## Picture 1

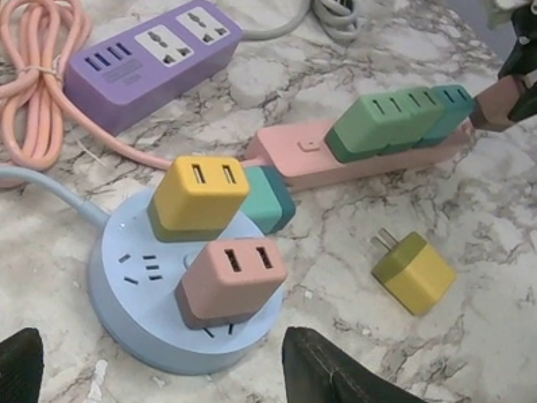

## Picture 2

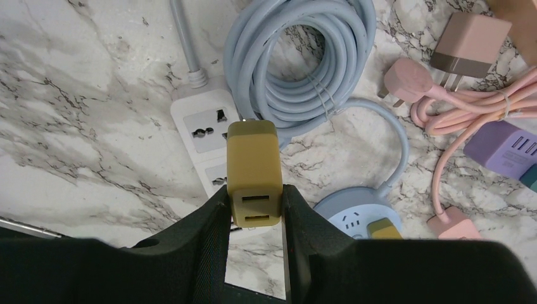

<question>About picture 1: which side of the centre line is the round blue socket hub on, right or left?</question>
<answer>left</answer>
